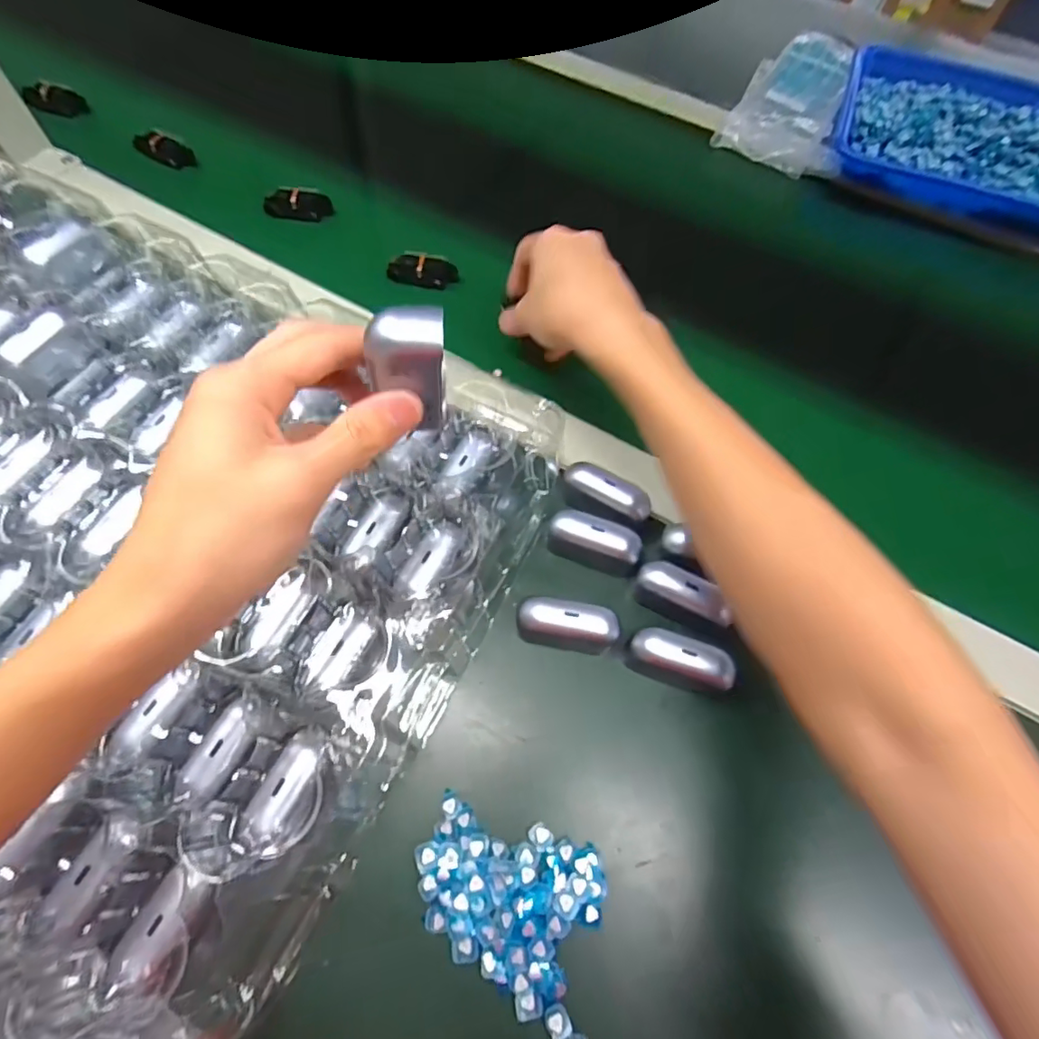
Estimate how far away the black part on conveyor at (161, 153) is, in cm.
51.1
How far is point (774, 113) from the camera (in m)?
0.572
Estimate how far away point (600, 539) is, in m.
0.333
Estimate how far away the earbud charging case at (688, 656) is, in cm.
31.9
